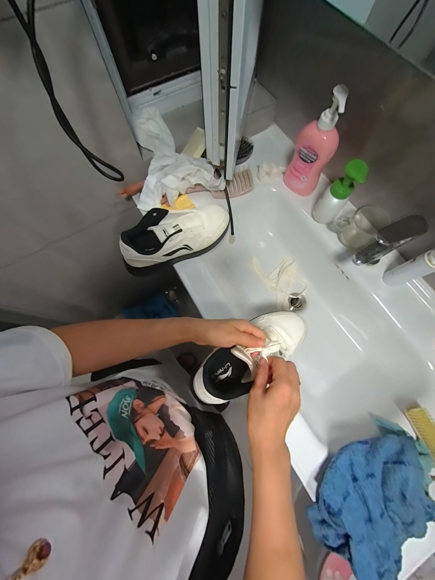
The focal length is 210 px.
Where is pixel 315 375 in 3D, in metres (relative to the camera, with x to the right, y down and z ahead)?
(0.277, 0.241, 0.603)

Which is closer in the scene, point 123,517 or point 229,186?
point 123,517

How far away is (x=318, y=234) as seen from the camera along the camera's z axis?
0.653m

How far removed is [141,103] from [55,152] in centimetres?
28.3

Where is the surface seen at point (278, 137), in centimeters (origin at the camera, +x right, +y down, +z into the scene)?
(18.4, -45.7, 64.4)

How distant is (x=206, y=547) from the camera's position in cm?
26.5

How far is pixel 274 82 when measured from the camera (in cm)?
58.4

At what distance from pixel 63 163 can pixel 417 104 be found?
1.000 metres

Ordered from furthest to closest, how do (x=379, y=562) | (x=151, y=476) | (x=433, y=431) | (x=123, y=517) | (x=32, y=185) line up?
(x=32, y=185) → (x=433, y=431) → (x=379, y=562) → (x=151, y=476) → (x=123, y=517)

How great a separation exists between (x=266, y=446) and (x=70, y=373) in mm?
269

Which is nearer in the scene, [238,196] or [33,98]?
[33,98]

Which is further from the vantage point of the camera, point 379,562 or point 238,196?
point 238,196

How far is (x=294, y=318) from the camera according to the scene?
476 millimetres

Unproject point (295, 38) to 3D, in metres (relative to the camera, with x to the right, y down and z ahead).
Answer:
(0.189, -0.611, 0.520)

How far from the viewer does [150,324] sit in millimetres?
324

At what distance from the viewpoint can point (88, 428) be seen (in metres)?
0.224

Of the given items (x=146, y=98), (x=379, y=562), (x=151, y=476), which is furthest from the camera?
(x=146, y=98)

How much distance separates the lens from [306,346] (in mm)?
667

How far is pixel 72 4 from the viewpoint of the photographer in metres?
0.294

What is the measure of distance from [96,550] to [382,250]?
0.589 meters

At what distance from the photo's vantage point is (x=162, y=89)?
582 mm

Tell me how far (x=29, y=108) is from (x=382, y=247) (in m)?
0.701

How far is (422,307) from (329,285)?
0.727 ft
